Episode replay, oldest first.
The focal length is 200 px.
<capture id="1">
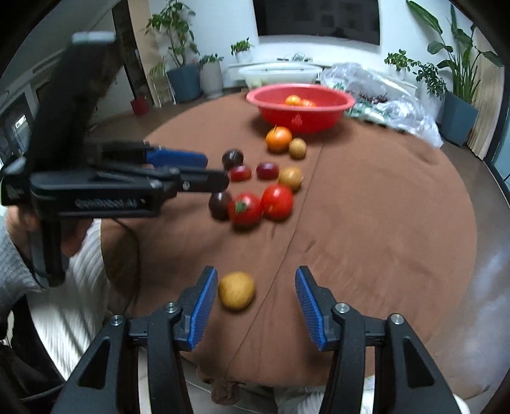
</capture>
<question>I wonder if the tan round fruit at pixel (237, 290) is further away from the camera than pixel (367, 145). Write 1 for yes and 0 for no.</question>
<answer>0</answer>
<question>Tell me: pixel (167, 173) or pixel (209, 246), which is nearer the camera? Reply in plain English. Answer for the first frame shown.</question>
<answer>Between pixel (209, 246) and pixel (167, 173), the nearer to the camera turns out to be pixel (167, 173).</answer>
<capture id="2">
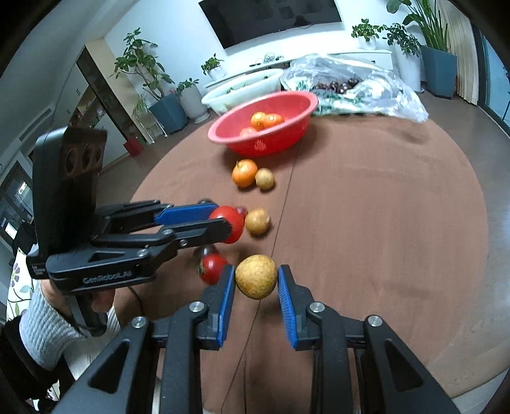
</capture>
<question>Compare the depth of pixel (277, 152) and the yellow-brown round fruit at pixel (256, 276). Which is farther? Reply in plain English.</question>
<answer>Checking pixel (277, 152) against the yellow-brown round fruit at pixel (256, 276), the farther from the camera turns out to be pixel (277, 152).</answer>
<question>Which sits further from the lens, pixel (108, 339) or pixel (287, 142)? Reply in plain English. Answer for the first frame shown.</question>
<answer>Between pixel (287, 142) and pixel (108, 339), the greater distance from the camera belongs to pixel (287, 142).</answer>
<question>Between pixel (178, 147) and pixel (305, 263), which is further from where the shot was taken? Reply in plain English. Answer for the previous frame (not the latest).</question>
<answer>Of pixel (305, 263) and pixel (178, 147), the camera is farther from pixel (178, 147).</answer>
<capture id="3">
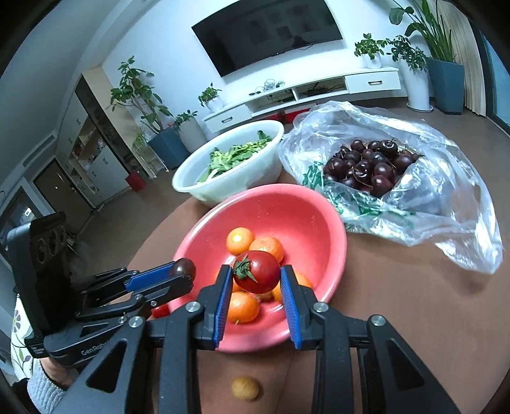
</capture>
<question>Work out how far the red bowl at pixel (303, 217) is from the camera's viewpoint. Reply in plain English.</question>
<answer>The range from the camera to the red bowl at pixel (303, 217) is 0.222 meters.</answer>
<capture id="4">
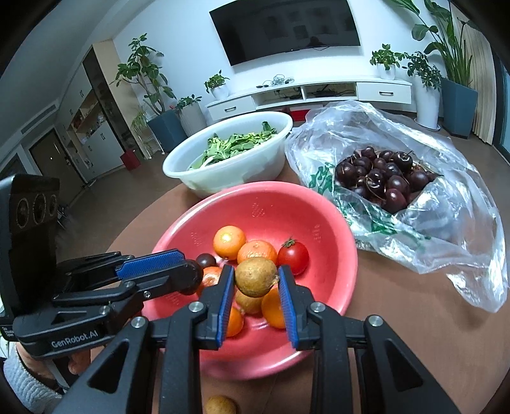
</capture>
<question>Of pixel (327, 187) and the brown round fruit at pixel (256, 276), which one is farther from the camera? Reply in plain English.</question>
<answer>Of the brown round fruit at pixel (256, 276) and pixel (327, 187), the one sitting further away is pixel (327, 187).</answer>
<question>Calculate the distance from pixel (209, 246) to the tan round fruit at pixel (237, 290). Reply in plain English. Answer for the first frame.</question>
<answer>The distance separating pixel (209, 246) and the tan round fruit at pixel (237, 290) is roughly 0.063 meters.</answer>
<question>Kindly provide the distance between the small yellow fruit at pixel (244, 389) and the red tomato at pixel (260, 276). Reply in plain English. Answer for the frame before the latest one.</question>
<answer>The 3D distance between the small yellow fruit at pixel (244, 389) and the red tomato at pixel (260, 276) comes to 0.117 meters.</answer>
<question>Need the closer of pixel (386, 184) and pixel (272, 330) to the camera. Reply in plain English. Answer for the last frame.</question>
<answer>Comparing how far pixel (386, 184) and pixel (272, 330) are from the camera, the nearer is pixel (272, 330).</answer>
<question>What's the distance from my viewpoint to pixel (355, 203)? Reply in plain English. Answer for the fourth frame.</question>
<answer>By my estimate, pixel (355, 203) is 0.171 meters from the camera.</answer>
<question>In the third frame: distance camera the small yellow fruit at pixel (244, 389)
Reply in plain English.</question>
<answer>Relative to the camera, the small yellow fruit at pixel (244, 389) sits at a depth of 0.124 meters.</answer>
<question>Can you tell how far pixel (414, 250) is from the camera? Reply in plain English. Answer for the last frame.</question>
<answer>The depth of pixel (414, 250) is 0.129 meters.</answer>
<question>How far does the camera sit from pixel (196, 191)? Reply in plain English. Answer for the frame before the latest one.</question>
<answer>The distance between the lens and pixel (196, 191) is 0.296 meters.</answer>
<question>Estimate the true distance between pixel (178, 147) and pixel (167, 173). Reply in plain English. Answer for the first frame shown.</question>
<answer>A straight line from pixel (178, 147) to pixel (167, 173) would be 0.255 meters long.</answer>
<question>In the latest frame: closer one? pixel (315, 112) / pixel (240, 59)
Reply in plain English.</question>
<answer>Weighing pixel (315, 112) against pixel (240, 59) for camera distance, the nearer is pixel (315, 112).</answer>
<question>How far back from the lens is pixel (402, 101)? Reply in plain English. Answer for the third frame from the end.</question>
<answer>Relative to the camera, pixel (402, 101) sits at a depth of 0.189 meters.</answer>
